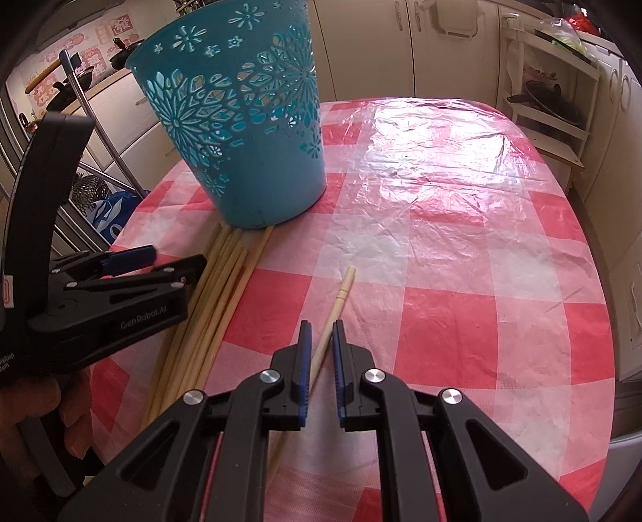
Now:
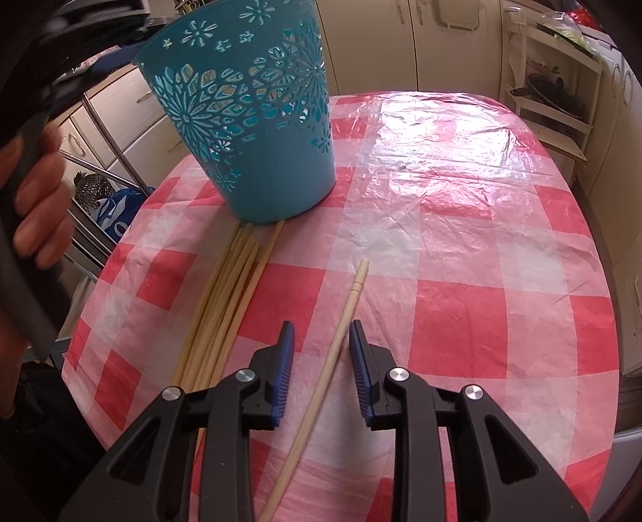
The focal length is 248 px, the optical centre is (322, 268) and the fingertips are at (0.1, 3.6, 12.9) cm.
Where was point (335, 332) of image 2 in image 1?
[319, 338]
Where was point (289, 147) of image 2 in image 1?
[277, 152]
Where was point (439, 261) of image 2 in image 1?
[427, 268]
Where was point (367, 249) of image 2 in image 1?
[354, 256]
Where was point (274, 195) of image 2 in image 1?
[262, 200]
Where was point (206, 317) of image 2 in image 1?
[193, 321]
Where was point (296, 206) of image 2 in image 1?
[284, 212]
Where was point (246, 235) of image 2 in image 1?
[235, 241]
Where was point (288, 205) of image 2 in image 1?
[276, 211]
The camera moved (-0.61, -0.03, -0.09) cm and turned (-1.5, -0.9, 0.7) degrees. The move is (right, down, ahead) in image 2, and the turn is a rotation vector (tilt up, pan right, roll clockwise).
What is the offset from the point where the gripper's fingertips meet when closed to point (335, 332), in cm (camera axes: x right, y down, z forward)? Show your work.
Match in image 1: (319, 338)
Lens distortion: small
With the camera's turn undone = (319, 338) rotated by (1.5, 0.9, -0.7) degrees = (324, 331)
Disparity in x = 324 − 335 = -11 px
Pixels from centre = 324 − 322 = 2 px
Depth = (focal length × move right − pixels from centre × move ahead) ÷ disparity = (248 × (-0.61) − 2 × (-0.09)) ÷ (-11) = (-151.28 − (-0.18)) ÷ (-11) = -151.1 ÷ (-11) = 13.7 cm
Right of the camera = (x − centre x) × depth ÷ focal length = (335 − 322) × 13.7 ÷ 248 = 0.7 cm
Down from the camera = (y − centre y) × depth ÷ focal length = (332 − 268) × 13.7 ÷ 248 = 3.5 cm
From the fingertips = (right, down, depth) − fingertips = (0.7, 3.5, 13.7) − (0.1, 3.6, 12.9) = (0.6, -0.1, 0.8) cm
Between the fingers? maybe
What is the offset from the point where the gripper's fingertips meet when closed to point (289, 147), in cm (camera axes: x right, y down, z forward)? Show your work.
Match in image 1: (277, 152)
Lens distortion: too large to triangulate
Estimated depth ≈ 13.9 cm
Right of the camera ≈ -2.1 cm
Down from the camera ≈ -7.5 cm
From the fingertips = (right, down, depth) − fingertips = (-2.1, -7.5, 13.9) − (0.1, 3.6, 12.9) = (-2.2, -11.1, 1.0) cm
Between the fingers? no
